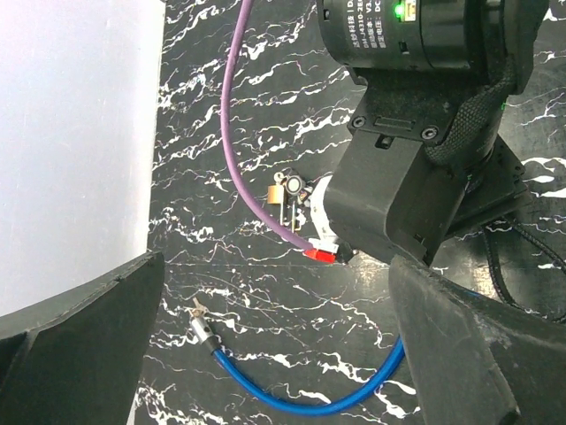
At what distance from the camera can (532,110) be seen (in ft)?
1.21

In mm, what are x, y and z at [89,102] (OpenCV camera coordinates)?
(-371, -211, 729)

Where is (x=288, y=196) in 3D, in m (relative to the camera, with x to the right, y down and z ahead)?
(0.008, -0.023, 0.545)

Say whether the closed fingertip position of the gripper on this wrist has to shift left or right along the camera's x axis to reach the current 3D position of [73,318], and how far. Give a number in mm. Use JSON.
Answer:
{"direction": "left", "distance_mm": 44}

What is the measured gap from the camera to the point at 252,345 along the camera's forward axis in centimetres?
55.1

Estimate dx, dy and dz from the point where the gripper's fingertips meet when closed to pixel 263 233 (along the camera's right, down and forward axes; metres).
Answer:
(-0.026, 0.012, 0.420)

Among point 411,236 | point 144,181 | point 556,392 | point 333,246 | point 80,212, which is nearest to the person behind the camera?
point 556,392

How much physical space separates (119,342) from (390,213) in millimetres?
117

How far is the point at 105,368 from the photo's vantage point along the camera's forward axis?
0.10m

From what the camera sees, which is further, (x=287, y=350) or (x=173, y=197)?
(x=173, y=197)

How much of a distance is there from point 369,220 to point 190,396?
0.57 metres

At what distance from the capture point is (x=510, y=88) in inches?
6.37

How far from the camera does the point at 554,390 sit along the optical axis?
60 millimetres

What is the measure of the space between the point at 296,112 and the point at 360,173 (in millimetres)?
401

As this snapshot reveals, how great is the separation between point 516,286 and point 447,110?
0.26 metres

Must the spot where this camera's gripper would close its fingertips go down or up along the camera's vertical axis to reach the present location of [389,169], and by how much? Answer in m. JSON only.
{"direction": "up", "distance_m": 0.039}

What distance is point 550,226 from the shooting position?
346 millimetres

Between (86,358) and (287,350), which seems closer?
(86,358)

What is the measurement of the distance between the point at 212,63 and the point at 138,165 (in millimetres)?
262

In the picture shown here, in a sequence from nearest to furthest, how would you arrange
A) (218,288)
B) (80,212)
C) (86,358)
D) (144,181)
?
(86,358) < (218,288) < (80,212) < (144,181)

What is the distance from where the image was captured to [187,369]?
0.63 metres

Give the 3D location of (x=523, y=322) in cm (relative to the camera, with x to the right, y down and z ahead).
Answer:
(5.2, 2.4, 8.2)

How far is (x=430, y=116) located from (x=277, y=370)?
1.426 feet

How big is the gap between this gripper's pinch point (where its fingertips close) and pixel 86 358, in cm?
7.5

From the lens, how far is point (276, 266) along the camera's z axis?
54.3cm

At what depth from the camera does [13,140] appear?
2.044 feet

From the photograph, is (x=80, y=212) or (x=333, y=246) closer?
(x=333, y=246)
